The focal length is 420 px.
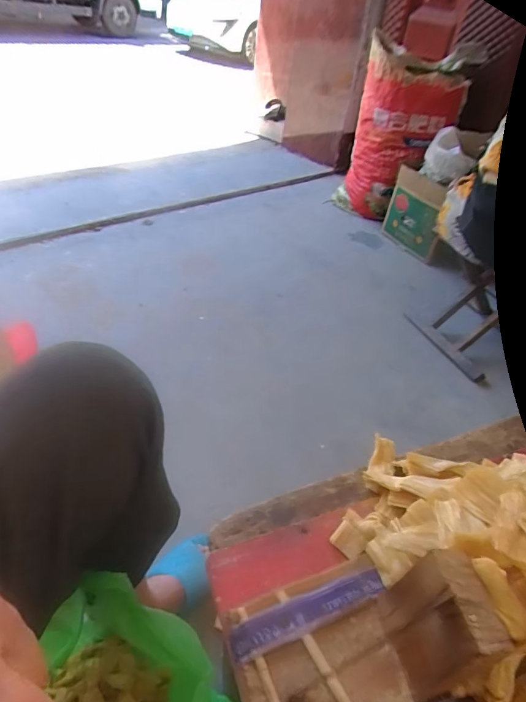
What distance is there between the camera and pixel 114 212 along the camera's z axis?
1.73 m

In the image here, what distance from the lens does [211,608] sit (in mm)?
633

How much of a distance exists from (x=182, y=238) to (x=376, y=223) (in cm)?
82.8

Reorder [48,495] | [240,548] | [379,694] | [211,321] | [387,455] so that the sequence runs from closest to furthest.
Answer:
[379,694] < [240,548] < [48,495] < [387,455] < [211,321]

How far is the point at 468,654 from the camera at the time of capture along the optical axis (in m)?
0.17

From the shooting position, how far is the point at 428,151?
1.46m

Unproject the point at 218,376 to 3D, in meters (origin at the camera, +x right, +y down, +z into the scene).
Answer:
(-0.108, 0.062, 1.025)

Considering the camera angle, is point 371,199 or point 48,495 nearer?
point 48,495

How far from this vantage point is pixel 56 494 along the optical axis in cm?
31.8

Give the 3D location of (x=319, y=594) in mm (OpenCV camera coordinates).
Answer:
(32, 139, 241)

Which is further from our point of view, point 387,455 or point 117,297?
point 117,297

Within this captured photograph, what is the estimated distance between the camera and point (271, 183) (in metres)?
2.01

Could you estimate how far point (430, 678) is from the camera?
198mm

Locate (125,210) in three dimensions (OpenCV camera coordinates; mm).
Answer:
(-575, -585, 1766)

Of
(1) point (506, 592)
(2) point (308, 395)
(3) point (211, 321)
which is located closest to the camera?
(1) point (506, 592)

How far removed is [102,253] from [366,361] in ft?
3.08

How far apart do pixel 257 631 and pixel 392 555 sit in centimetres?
8.9

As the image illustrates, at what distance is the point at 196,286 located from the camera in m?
1.29

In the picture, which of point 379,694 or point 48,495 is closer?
point 379,694

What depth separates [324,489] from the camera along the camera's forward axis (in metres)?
0.33

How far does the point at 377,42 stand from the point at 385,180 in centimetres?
45.3

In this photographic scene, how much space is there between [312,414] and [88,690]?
661mm

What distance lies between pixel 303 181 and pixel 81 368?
1962 mm
